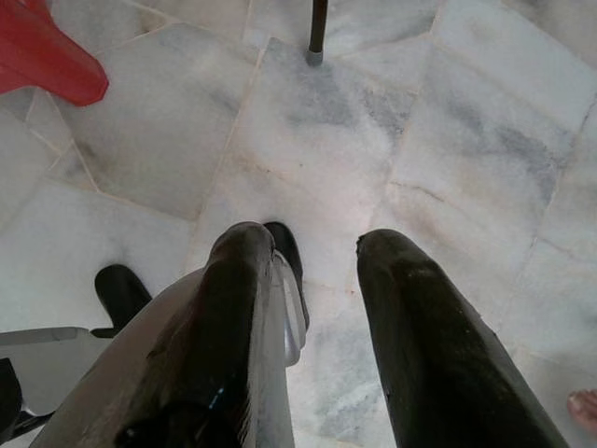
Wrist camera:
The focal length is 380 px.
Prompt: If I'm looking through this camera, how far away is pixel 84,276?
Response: Pixel 84,276 lies at roughly 61.6 cm from the camera.

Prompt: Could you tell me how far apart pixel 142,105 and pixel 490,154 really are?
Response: Measured point to point, pixel 142,105 and pixel 490,154 are 58.5 cm apart.

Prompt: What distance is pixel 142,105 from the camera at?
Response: From where the picture was taken, pixel 142,105 is about 61.3 cm away.

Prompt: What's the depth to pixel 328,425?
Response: The distance between the camera and pixel 328,425 comes out to 64.1 cm.

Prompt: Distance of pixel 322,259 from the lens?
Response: From where the picture was taken, pixel 322,259 is about 62.9 cm away.

